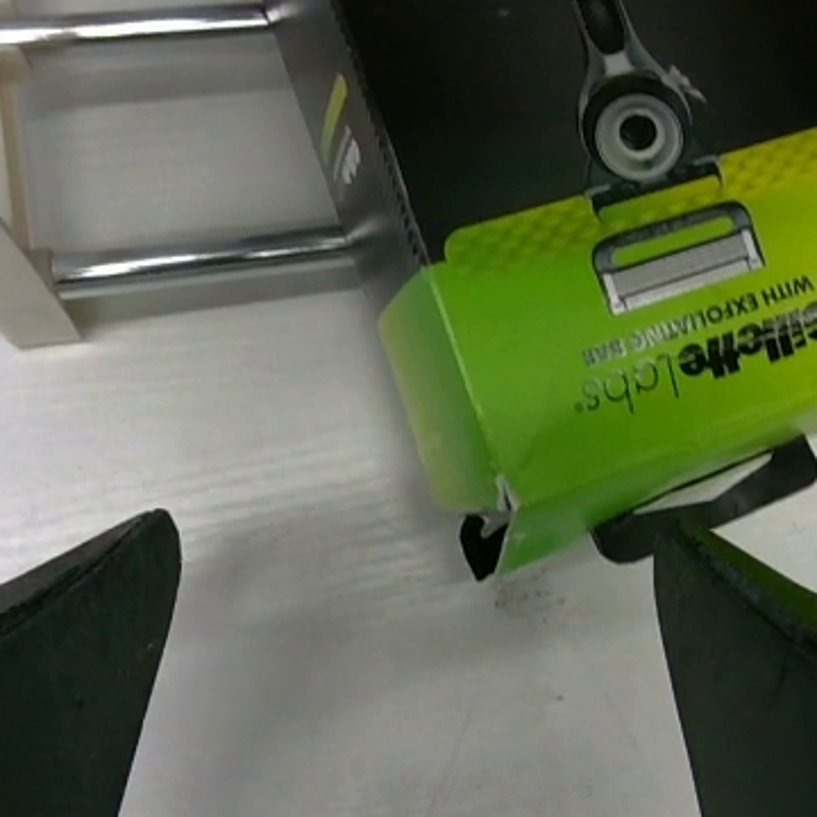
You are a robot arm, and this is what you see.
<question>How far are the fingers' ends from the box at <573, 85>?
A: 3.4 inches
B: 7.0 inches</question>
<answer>A</answer>
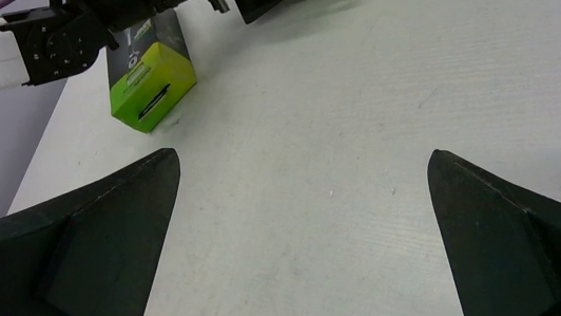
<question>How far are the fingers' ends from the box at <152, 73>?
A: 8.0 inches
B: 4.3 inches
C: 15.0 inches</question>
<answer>C</answer>
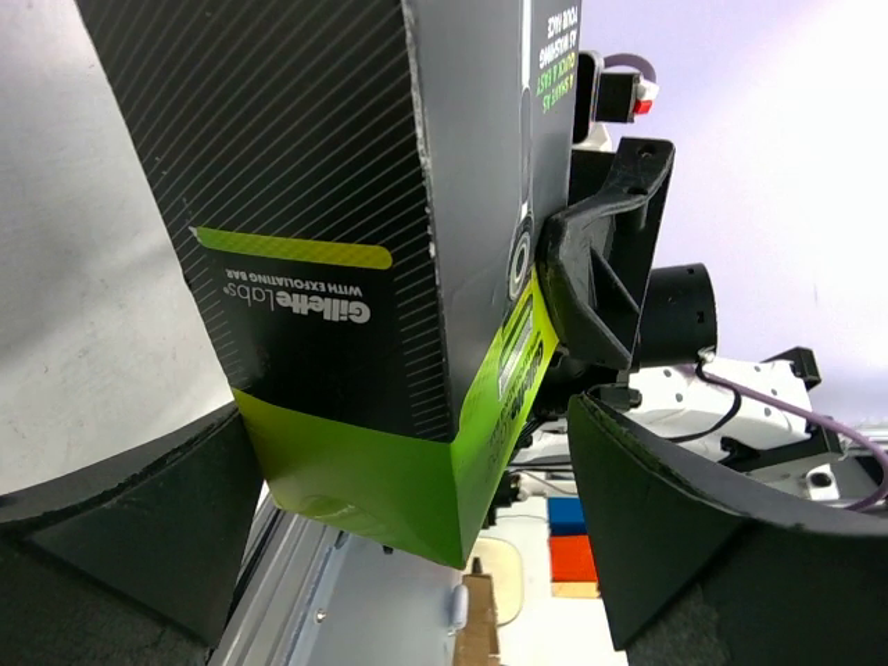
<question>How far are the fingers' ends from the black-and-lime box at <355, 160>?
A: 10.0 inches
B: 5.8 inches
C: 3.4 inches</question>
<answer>C</answer>
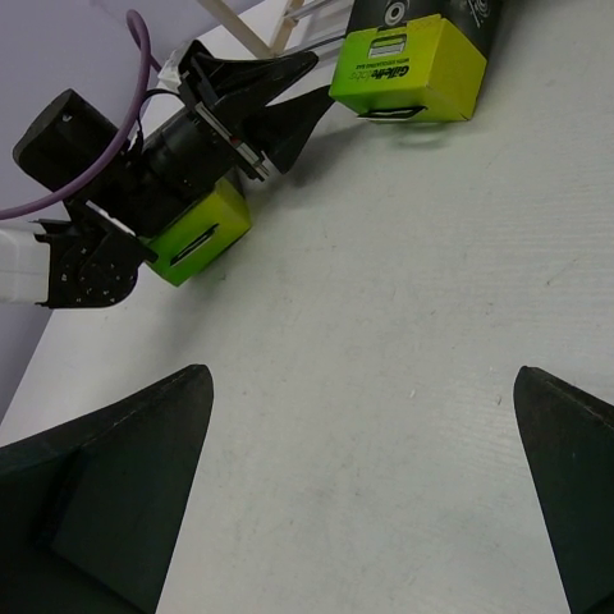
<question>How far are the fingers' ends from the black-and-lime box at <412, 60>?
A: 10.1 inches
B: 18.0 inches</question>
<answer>A</answer>
